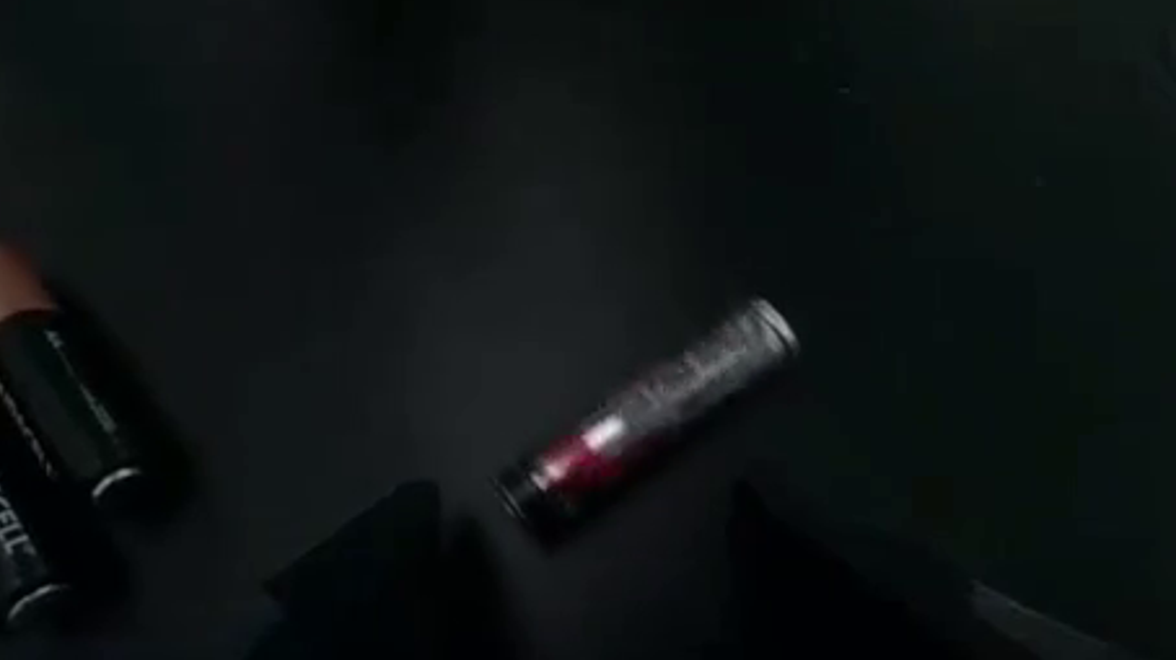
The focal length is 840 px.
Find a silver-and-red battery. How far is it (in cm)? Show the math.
Position in the image: (654, 415)
Edges: (516, 517), (790, 326)
Span in the image = √((790 - 516)² + (517 - 326)²) = 334 px
True span ≈ 4.4 cm
Depth = focal length · true span / span in the image = 840 · 4.4 / 334 = 11.1 cm
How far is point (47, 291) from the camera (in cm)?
13.2
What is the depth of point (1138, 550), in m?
0.10
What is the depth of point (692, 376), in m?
0.11
